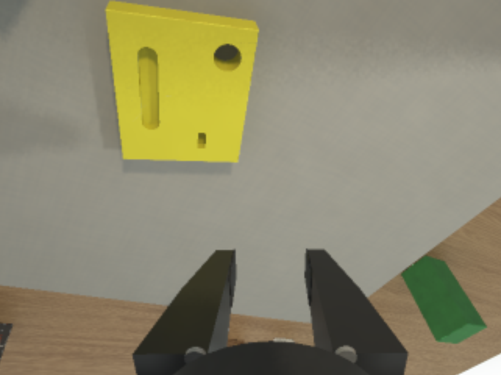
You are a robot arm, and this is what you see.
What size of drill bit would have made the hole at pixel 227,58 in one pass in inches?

Roughly 0.6 inches

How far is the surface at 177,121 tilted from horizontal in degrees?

Roughly 0 deg

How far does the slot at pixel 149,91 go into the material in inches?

Roughly 0.2 inches

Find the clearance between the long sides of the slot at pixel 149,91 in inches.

Roughly 0.4 inches

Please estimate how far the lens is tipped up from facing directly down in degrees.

Roughly 44 deg

